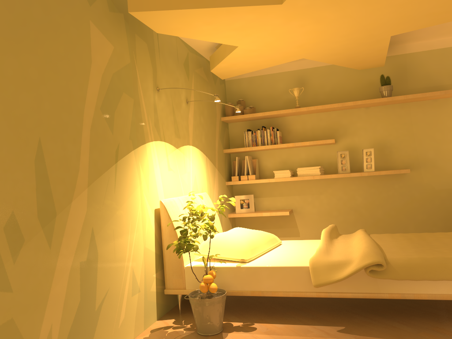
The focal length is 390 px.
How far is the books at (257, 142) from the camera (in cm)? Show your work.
Edge pixels: (256, 130), (257, 146)
Actual size ≈ 19.2 cm
Apparent size = √((257 - 256)² + (146 - 130)²) = 16 px
Depth = focal length × actual size / apparent size = 390 × 19.2 / 16 = 468.0 cm
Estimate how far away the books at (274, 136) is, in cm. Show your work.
Edge pixels: (273, 127), (274, 144)
Actual size ≈ 20.7 cm
Apparent size = √((274 - 273)² + (144 - 127)²) = 17 px
Depth = focal length × actual size / apparent size = 390 × 20.7 / 17 = 474.9 cm
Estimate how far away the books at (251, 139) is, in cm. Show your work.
Edge pixels: (250, 130), (251, 146)
Actual size ≈ 19.9 cm
Apparent size = √((251 - 250)² + (146 - 130)²) = 16 px
Depth = focal length × actual size / apparent size = 390 × 19.9 / 16 = 485.1 cm
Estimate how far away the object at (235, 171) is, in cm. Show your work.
Edge pixels: (239, 159), (238, 181)
Actual size ≈ 27.4 cm
Apparent size = √((239 - 238)² + (181 - 159)²) = 22 px
Depth = focal length × actual size / apparent size = 390 × 27.4 / 22 = 485.7 cm
